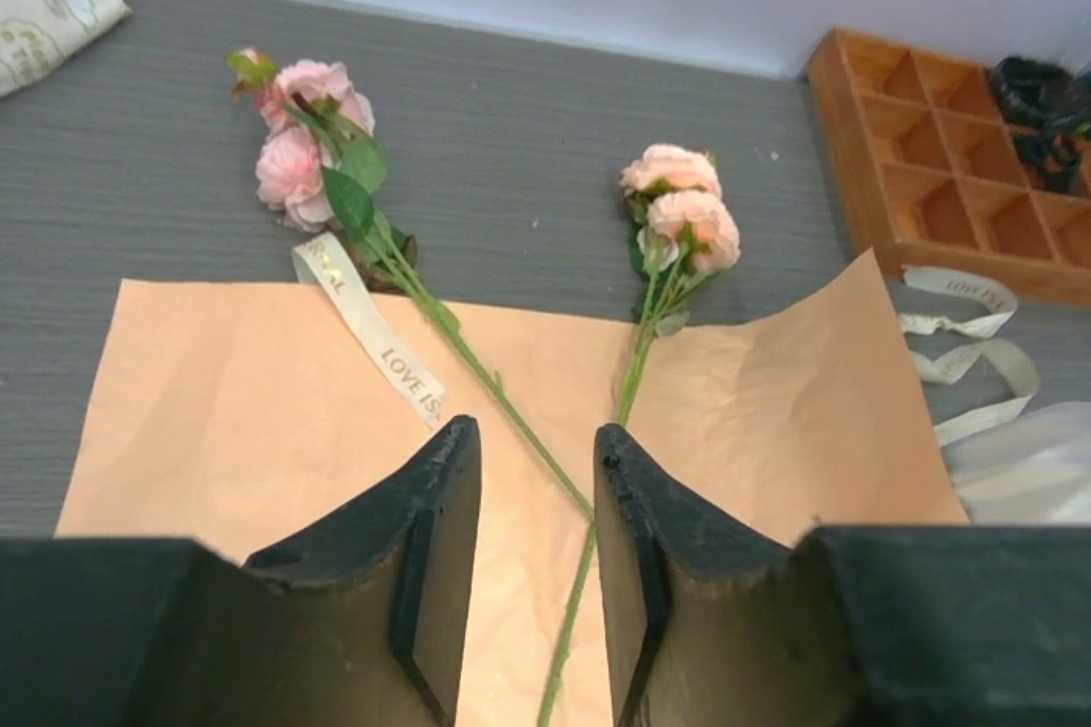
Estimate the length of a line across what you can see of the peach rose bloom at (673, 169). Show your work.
Actual size ~ 7.0 cm
Endpoints: (625, 168), (717, 171)
Size in the image = sqrt((717 - 625)**2 + (171 - 168)**2) = 92 px
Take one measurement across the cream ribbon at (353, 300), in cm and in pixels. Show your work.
Actual size ~ 13.3 cm
Endpoints: (304, 244), (443, 401)
Size in the image = sqrt((443 - 304)**2 + (401 - 244)**2) = 210 px
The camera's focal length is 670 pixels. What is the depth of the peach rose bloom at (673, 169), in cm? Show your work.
Depth = focal length * actual size / size in the image = 670 * 7.0 / 92 = 51.0 cm
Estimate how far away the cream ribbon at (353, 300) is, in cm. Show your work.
Depth = focal length * actual size / size in the image = 670 * 13.3 / 210 = 42.4 cm
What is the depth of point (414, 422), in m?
0.42
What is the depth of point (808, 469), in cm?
44.5
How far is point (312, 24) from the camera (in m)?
0.55
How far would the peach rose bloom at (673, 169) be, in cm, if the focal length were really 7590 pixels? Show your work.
Depth = focal length * actual size / size in the image = 7590 * 7.0 / 92 = 577.5 cm
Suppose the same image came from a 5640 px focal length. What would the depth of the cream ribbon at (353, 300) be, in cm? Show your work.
Depth = focal length * actual size / size in the image = 5640 * 13.3 / 210 = 357.2 cm
